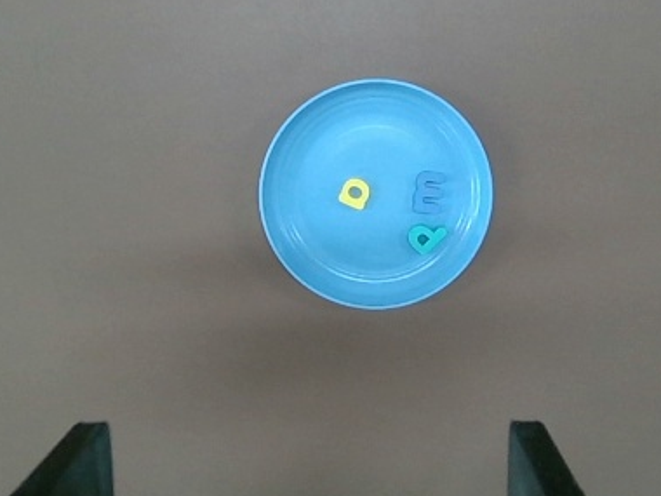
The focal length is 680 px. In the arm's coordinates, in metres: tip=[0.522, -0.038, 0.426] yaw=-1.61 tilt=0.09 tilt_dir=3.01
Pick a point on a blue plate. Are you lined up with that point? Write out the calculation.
Blue plate: pixel (315, 131)
Where the gripper would land: (346, 168)
Error right in the image: about -0.026 m
Error up in the image: about 0.033 m
Image right, in the arm's axes = (cos(yaw), sin(yaw)) = (cos(-1.61), sin(-1.61)) = (-0.039, -0.999)
Image up, in the arm's axes = (-sin(yaw), cos(yaw)) = (0.999, -0.039)
Move = error right * image right + error up * image up = -0.026 * (-0.039, -0.999) + 0.033 * (0.999, -0.039) = (0.034, 0.025) m
New position = tip + move = (0.522, -0.038) + (0.034, 0.025) = (0.556, -0.013) m
Distance to move = sqrt(0.034^2 + 0.025^2) = 0.042 m
Lined up (within 0.02 m)? 0.042 >= 0.02, so no
